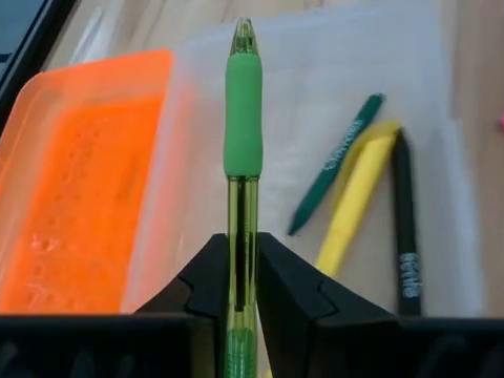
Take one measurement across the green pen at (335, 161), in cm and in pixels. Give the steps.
Real span ≈ 9.0 cm
Opposite edges: (289, 234), (379, 94)
Span in pixels = √((379 - 289)² + (234 - 94)²) = 166 px
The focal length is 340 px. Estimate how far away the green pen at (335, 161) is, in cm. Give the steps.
Depth = focal length · real span / span in pixels = 340 · 9.0 / 166 = 18.4 cm
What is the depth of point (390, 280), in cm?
14.9
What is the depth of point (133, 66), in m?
0.230
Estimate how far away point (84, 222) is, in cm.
22.6
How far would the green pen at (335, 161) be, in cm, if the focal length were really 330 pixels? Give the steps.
Depth = focal length · real span / span in pixels = 330 · 9.0 / 166 = 17.9 cm
